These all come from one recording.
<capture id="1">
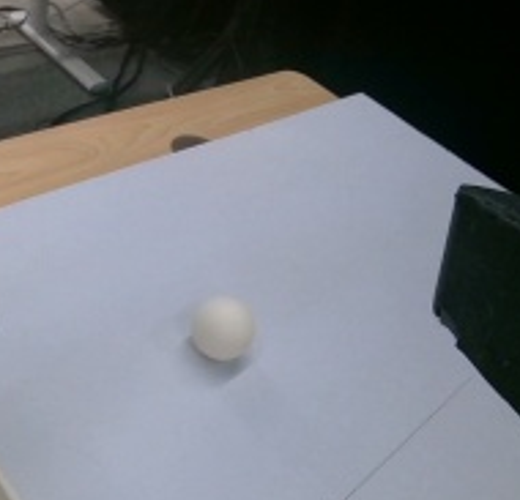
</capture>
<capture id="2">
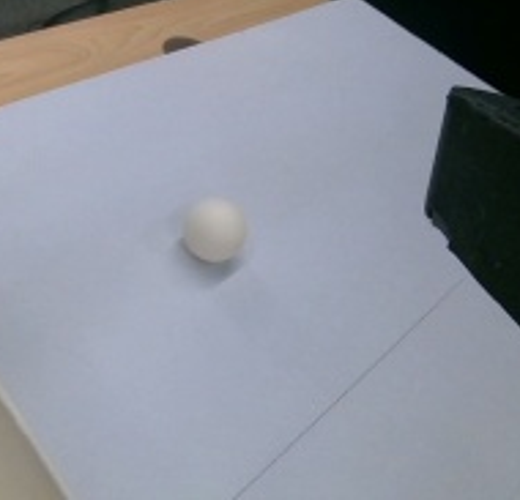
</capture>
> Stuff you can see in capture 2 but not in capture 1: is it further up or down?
down
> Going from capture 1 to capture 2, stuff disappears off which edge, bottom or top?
top
